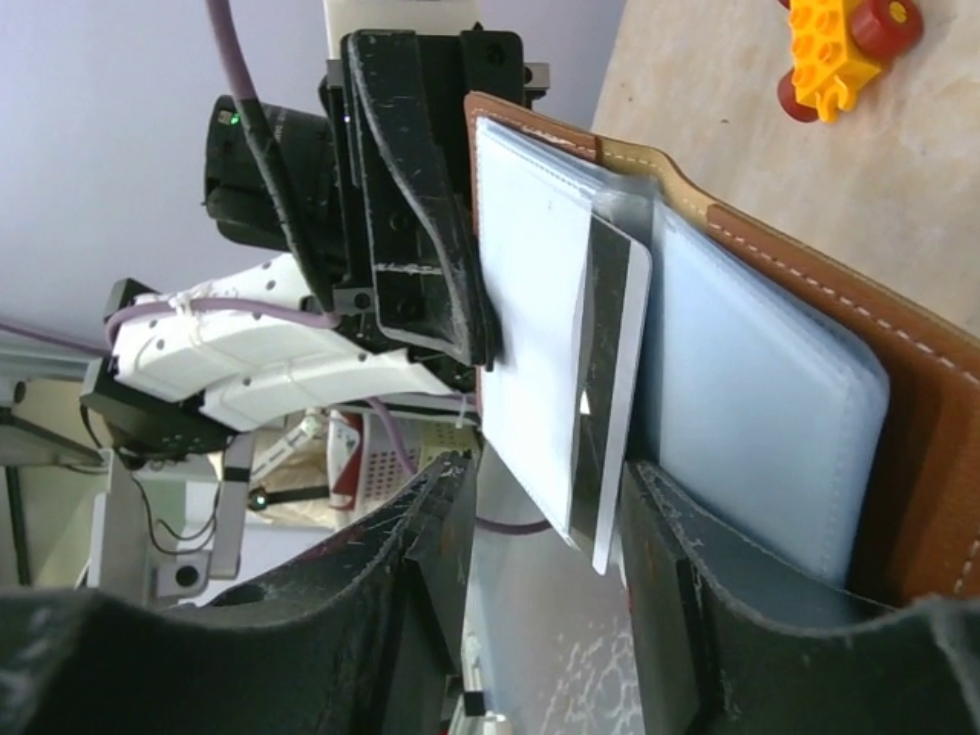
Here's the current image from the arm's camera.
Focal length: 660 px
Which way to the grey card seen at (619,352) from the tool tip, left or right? Right
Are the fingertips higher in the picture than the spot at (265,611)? Yes
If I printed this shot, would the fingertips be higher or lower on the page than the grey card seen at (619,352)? Lower
